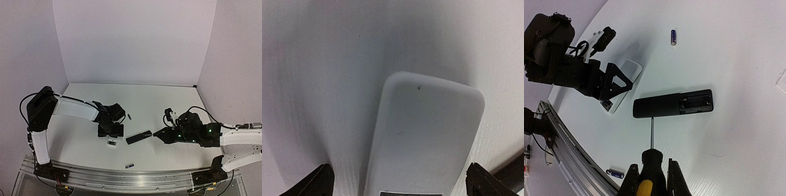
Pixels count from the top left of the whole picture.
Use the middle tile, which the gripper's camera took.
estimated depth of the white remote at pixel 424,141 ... 8.2 cm
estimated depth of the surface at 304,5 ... 7.7 cm
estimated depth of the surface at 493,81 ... 9.4 cm
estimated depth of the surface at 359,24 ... 8.2 cm
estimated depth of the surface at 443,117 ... 8.0 cm
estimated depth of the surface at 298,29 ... 8.0 cm
